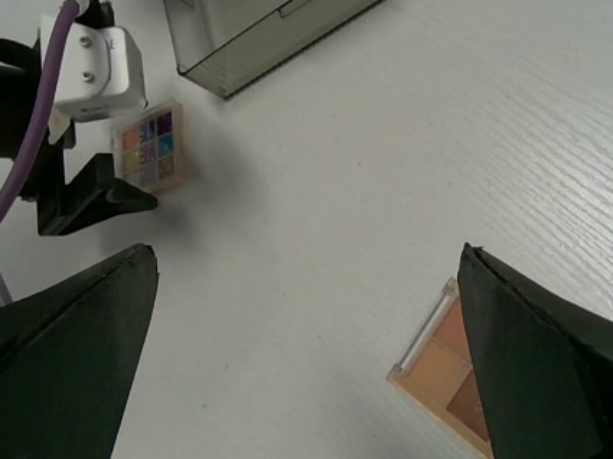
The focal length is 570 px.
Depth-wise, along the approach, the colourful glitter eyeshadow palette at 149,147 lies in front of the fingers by 0.238 metres.
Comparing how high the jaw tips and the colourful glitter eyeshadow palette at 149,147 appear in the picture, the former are lower.
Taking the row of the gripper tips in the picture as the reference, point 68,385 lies below it.
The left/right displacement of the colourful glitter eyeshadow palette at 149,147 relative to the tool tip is 0.143 metres left.
